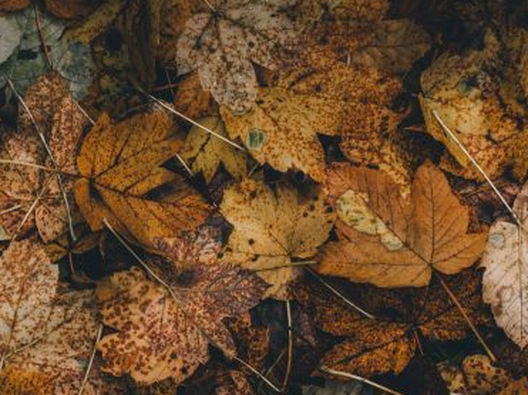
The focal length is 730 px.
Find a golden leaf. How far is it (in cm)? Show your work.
Location: (397, 229)
Edge pixels: (335, 223), (484, 237)
Size in the image = sqrt((484 - 335)^2 + (237 - 223)^2) = 150 px
True size ≈ 9.1 cm
Distance from the camera = focal length * true size / size in the image = 730 * 9.1 / 150 = 44.3 cm
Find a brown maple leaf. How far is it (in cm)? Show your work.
Location: (174, 311)
Edge pixels: (104, 360), (238, 267)
Size in the image = sqrt((238 - 104)^2 + (360 - 267)^2) = 163 px
True size ≈ 10.0 cm
Distance from the camera = focal length * true size / size in the image = 730 * 10.0 / 163 = 44.8 cm
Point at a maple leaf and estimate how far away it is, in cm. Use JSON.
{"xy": [20, 337], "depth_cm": 43.7}
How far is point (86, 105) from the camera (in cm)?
46.6
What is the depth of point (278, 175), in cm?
46.9
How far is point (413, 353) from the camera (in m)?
0.459
